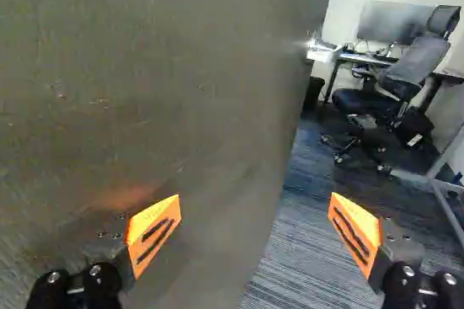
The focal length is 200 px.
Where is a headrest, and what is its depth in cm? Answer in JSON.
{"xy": [443, 20], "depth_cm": 133.2}
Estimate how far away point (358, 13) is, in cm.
226.4
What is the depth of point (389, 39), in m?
2.224
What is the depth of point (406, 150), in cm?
213.5
